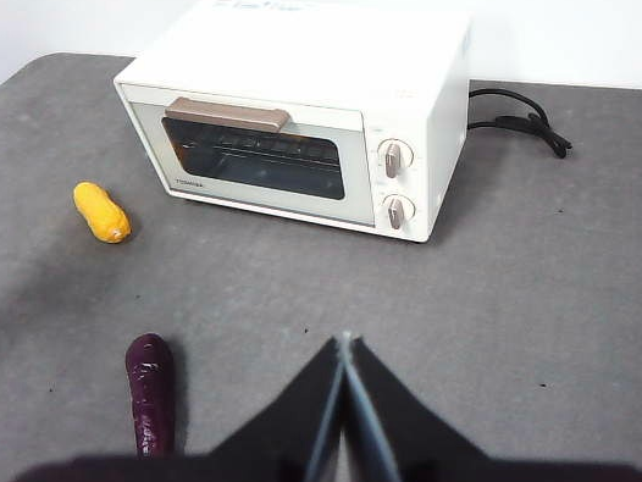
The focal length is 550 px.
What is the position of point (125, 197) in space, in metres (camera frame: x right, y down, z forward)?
(-0.277, -0.062, 0.798)

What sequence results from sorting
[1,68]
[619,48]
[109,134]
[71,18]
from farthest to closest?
[1,68]
[71,18]
[109,134]
[619,48]

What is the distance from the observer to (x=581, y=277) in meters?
0.600

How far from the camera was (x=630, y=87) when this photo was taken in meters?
0.818

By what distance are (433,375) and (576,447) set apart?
141 mm

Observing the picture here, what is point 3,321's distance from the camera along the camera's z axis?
671mm

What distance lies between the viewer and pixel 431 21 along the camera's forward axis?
61.5 centimetres

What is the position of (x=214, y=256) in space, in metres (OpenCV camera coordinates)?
(-0.133, 0.020, 0.697)

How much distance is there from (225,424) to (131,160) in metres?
0.475

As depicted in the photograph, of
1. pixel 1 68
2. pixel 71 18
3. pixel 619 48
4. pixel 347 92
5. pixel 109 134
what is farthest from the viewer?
pixel 1 68

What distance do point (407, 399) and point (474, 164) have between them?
69.6 cm

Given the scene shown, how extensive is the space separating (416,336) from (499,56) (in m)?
0.509

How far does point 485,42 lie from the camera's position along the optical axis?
33.12 inches

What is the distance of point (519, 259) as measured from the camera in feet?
2.061

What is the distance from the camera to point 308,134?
0.576 m

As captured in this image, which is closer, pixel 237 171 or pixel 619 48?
pixel 237 171

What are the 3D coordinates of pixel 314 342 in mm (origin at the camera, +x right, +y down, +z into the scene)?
(-7, 109, 593)

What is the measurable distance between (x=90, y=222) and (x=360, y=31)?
1.360 feet

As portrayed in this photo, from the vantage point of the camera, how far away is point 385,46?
59.2 cm

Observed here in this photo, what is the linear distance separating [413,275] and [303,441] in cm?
56.2

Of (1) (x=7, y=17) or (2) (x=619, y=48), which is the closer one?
(2) (x=619, y=48)

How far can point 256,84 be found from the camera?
573mm

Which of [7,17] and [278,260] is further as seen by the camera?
[7,17]
